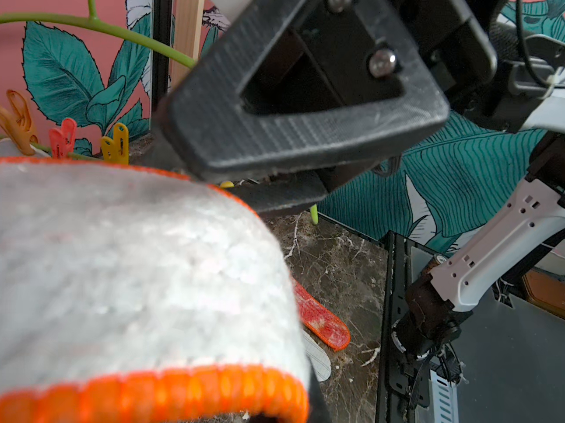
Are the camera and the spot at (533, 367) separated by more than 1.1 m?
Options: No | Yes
No

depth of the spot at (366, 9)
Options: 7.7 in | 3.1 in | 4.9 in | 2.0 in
3.1 in

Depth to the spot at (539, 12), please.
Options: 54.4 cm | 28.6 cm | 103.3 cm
54.4 cm

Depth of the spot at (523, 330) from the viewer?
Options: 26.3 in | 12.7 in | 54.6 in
26.3 in

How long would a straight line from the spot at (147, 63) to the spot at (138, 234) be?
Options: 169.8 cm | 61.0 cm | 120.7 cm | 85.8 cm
85.8 cm

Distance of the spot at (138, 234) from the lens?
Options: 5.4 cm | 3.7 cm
5.4 cm

